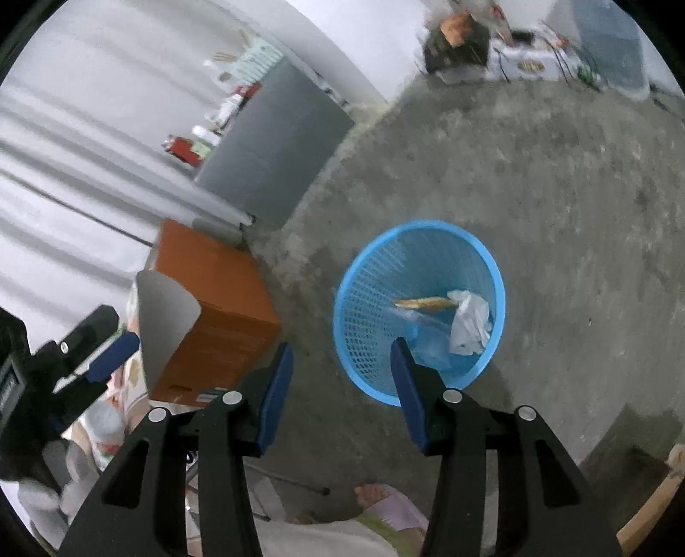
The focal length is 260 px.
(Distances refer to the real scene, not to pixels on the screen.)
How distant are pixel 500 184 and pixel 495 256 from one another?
0.589ft

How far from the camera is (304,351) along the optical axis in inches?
28.45

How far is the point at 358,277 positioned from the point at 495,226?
0.322 meters

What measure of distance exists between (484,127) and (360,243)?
490 mm

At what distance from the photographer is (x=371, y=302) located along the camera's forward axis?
437 millimetres

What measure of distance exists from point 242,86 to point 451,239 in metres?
0.934

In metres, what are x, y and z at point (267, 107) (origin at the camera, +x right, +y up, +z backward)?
(-0.247, 0.597, -0.727)

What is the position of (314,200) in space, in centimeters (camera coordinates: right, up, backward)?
(-9.3, 30.6, -93.3)

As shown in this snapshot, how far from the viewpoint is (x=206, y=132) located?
695 millimetres

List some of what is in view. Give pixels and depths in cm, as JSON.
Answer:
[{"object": "concrete floor", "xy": [557, 192], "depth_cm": 38.7}]

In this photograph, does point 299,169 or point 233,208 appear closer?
point 299,169

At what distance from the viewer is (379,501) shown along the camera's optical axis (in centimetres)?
39.9

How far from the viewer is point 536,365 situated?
1.142 feet

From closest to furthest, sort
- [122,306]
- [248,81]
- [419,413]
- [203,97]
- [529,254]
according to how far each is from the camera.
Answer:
[419,413]
[529,254]
[248,81]
[203,97]
[122,306]

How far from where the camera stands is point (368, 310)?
43.5cm

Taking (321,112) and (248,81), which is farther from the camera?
(321,112)

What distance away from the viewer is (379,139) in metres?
0.811

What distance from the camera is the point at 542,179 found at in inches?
16.36
